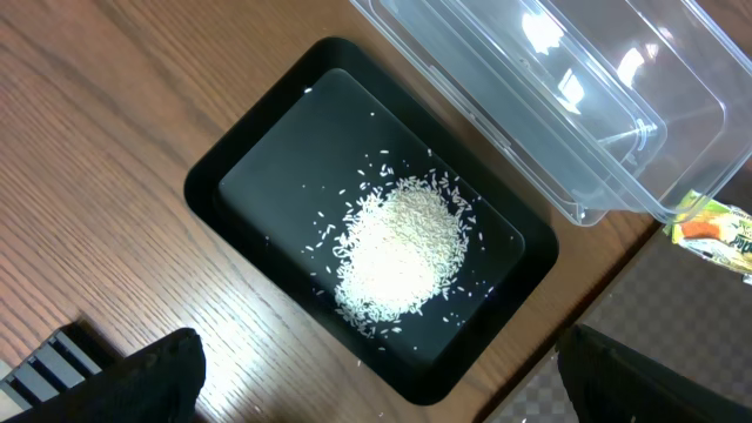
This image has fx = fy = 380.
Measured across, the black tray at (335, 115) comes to 20.4 cm.
